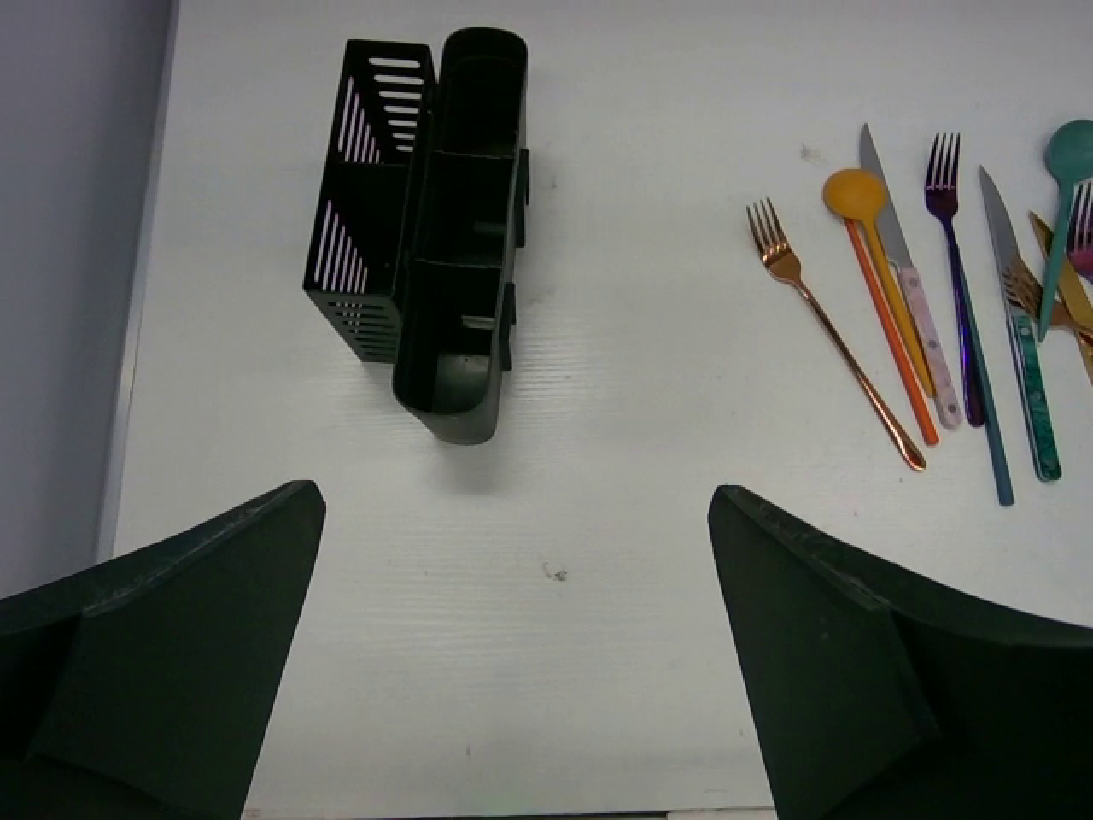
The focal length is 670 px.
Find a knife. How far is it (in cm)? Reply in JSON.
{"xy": [1008, 255], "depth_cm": 47.1}
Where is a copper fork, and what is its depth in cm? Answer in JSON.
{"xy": [769, 234], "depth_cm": 47.1}
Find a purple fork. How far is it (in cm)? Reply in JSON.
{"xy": [943, 204], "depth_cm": 47.8}
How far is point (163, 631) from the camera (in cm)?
8.8
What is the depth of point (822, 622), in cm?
9.1
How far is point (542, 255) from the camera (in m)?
0.47
